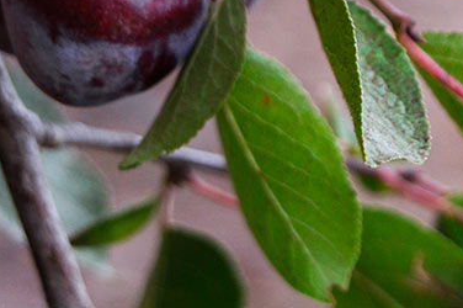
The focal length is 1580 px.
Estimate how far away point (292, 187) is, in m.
0.30
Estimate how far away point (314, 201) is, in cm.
29.9
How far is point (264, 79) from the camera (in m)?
0.30
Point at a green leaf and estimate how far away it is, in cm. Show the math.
Pixel: (291, 179)
Edges: (246, 58), (328, 297)
Apparent size = √((328 − 246)² + (297 − 58)²) = 253 px
Actual size ≈ 4.8 cm
Depth = focal length × actual size / apparent size = 1580 × 4.8 / 253 = 30.0 cm
